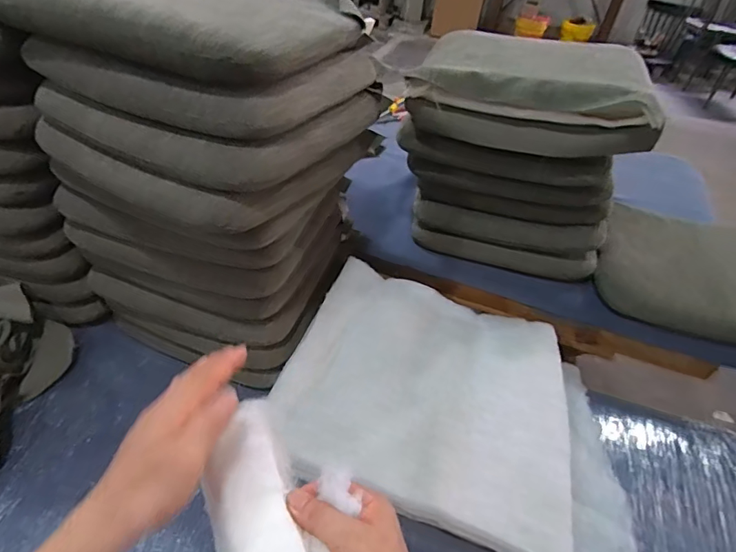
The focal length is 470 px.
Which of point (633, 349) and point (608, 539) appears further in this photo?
point (633, 349)

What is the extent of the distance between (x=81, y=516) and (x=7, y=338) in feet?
2.455

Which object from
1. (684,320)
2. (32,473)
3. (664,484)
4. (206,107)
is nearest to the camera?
(206,107)

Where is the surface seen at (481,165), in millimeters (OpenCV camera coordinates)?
(234, -232, 997)

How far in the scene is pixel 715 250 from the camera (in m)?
1.274

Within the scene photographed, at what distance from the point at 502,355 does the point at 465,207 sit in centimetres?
35.6

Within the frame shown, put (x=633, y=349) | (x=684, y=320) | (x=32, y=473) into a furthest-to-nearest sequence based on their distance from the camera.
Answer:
(x=633, y=349)
(x=684, y=320)
(x=32, y=473)

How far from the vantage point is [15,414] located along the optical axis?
0.858 m

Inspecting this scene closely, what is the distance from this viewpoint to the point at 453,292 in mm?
1209

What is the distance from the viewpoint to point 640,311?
108.3 cm

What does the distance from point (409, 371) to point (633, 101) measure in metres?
0.618

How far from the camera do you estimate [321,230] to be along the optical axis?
1.030m

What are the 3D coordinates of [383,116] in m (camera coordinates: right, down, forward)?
(0.055, -0.592, 1.755)

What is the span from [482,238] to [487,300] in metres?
0.160

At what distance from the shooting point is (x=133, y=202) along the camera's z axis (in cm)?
69.3

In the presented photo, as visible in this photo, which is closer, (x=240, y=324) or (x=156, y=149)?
(x=156, y=149)

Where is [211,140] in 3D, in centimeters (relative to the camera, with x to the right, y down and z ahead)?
(-20.7, -17.9, 61.1)

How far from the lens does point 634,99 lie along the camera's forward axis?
2.657ft

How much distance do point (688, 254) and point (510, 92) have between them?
2.447 ft

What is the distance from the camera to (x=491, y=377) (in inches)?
37.56

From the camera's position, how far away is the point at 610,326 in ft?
3.743

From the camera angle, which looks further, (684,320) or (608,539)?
(684,320)

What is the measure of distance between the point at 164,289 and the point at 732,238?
1.407m
